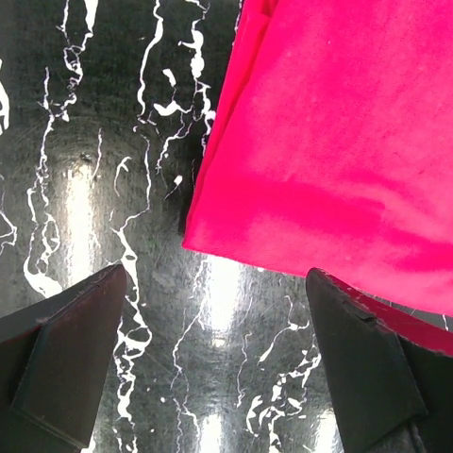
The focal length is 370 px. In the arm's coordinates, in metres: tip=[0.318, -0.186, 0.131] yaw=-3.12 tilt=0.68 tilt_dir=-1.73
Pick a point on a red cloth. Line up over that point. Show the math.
Red cloth: at (362, 160)
Going straight down, the gripper lands at: (196, 231)
Error right in the picture ≈ 0.110 m
Error up in the picture ≈ 0.048 m
Picture right, in the arm's axes = (cos(yaw), sin(yaw)) = (cos(-3.12), sin(-3.12)) = (-1.000, -0.022)
Picture up, in the arm's axes = (-sin(yaw), cos(yaw)) = (0.022, -1.000)
Move = error right × picture right + error up × picture up = 0.110 × (-1.000, -0.022) + 0.048 × (0.022, -1.000) = (-0.109, -0.050) m
New position = tip + move = (0.318, -0.186) + (-0.109, -0.050) = (0.209, -0.236) m
Distance to move = √((-0.109)² + (-0.050)²) = 0.120 m
Lined up already (within 0.02 m)? 0.120 ≥ 0.02, so no
